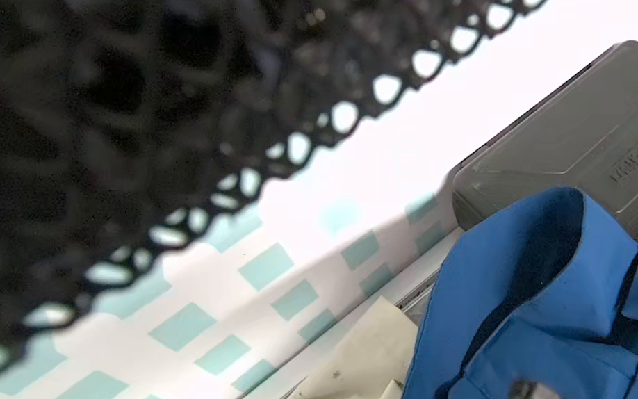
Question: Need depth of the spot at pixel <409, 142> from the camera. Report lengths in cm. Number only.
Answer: 33.4

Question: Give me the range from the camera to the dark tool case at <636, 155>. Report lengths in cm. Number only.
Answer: 31.1

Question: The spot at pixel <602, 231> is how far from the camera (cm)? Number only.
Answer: 20.6

